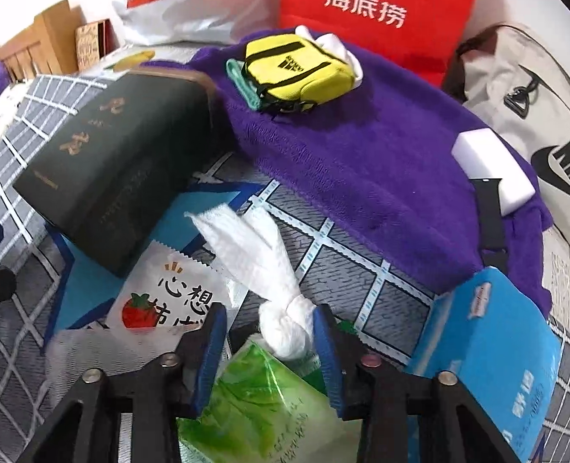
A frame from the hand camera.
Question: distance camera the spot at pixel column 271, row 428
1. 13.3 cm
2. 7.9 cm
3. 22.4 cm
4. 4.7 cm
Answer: 2. 7.9 cm

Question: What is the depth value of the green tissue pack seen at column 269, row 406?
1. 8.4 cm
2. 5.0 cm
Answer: 1. 8.4 cm

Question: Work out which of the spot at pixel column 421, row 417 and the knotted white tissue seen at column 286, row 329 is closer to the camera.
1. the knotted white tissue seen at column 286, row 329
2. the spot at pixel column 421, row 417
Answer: 2. the spot at pixel column 421, row 417

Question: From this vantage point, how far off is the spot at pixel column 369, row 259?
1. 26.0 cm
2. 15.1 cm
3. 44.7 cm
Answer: 2. 15.1 cm

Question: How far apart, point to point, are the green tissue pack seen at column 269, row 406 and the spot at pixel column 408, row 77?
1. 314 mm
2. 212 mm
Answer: 1. 314 mm

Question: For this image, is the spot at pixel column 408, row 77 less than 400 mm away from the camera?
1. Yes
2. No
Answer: 1. Yes

